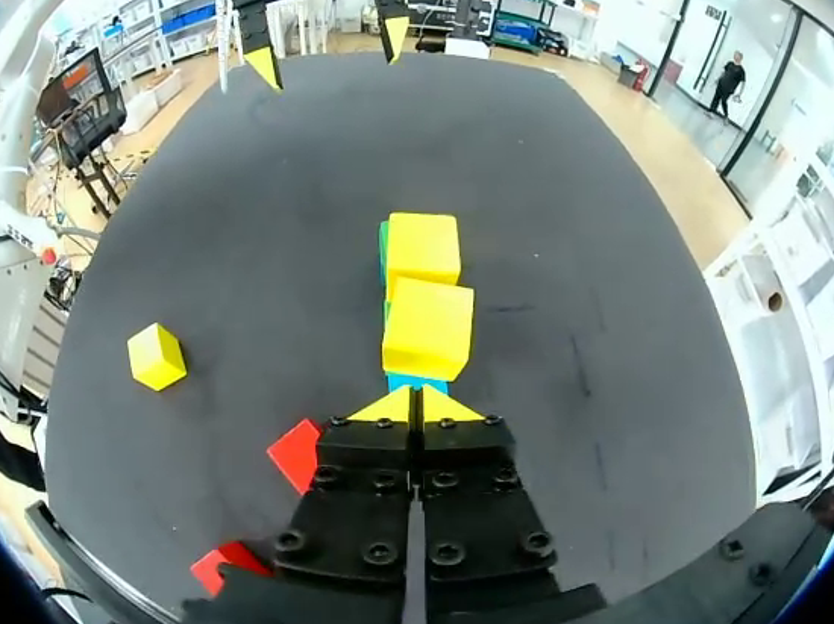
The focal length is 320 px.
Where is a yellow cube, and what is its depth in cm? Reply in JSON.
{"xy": [426, 336], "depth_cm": 11.0}
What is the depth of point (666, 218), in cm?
30.2
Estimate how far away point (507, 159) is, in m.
0.320
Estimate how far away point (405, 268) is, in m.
0.125
